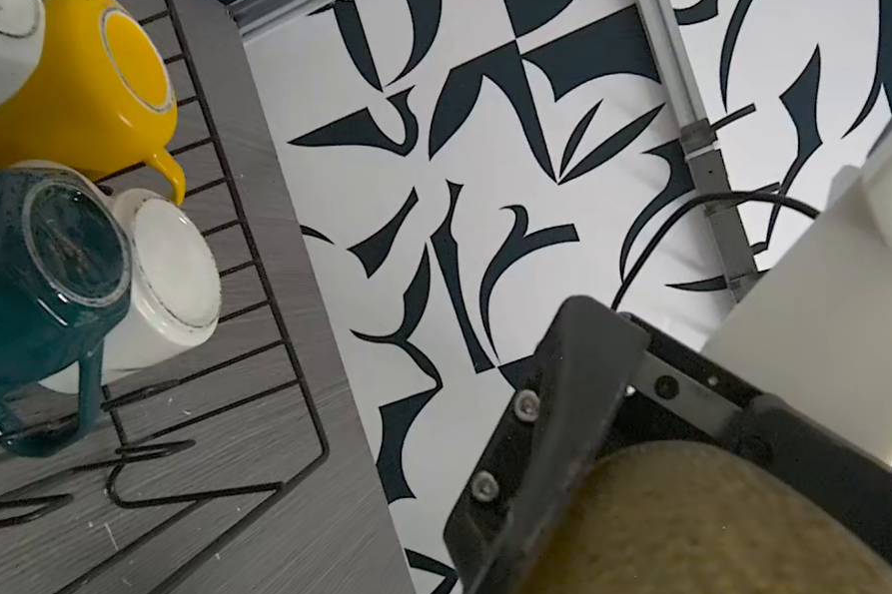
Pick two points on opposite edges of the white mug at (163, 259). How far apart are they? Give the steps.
Actual size: about 8.4 cm
Edges: (160, 362), (166, 200)
Size in the image = sqrt((166 - 160)^2 + (362 - 200)^2) = 162 px
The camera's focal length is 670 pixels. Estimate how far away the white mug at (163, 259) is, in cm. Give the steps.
Depth = focal length * actual size / size in the image = 670 * 8.4 / 162 = 34.7 cm
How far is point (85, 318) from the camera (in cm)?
24.6
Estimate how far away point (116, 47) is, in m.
0.331
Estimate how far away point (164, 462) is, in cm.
45.6
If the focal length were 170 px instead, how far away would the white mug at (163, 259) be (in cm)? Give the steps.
Depth = focal length * actual size / size in the image = 170 * 8.4 / 162 = 8.8 cm
